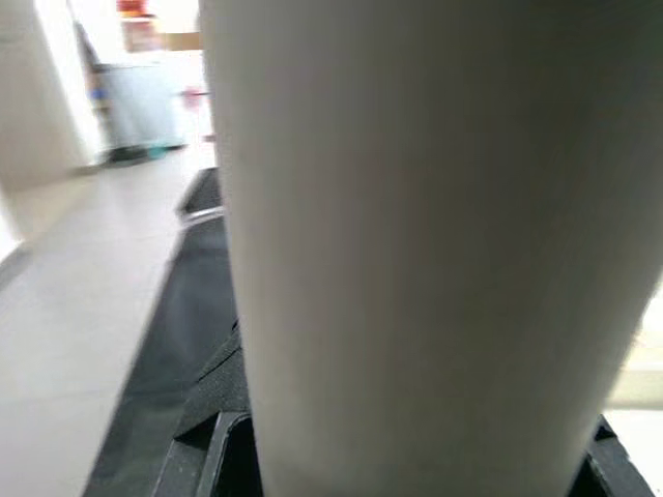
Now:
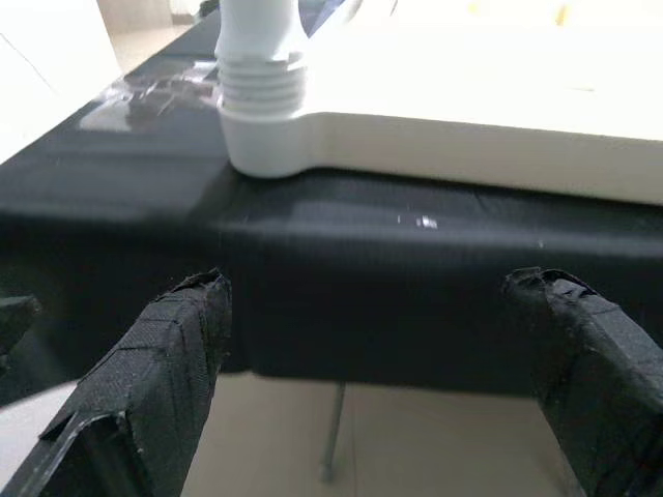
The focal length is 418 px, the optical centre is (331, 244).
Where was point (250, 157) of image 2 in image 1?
out of view
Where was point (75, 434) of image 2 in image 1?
on the gripper
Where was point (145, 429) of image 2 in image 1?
on the gripper
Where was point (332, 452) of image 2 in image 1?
out of view
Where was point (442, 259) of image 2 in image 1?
out of view
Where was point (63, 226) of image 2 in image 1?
out of view
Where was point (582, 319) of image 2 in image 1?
on the gripper
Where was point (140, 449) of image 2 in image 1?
on the gripper
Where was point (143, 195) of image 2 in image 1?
out of view
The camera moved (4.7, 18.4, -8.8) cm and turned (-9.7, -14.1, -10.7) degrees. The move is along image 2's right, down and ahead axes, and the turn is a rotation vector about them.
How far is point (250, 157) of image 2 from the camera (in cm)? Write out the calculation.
In image 1: out of view, so can't triangulate
Depth by eye ≈ 21.7 cm
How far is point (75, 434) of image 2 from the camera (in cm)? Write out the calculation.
In image 1: it moves with the camera, so can't triangulate
Depth by eye ≈ 5.5 cm
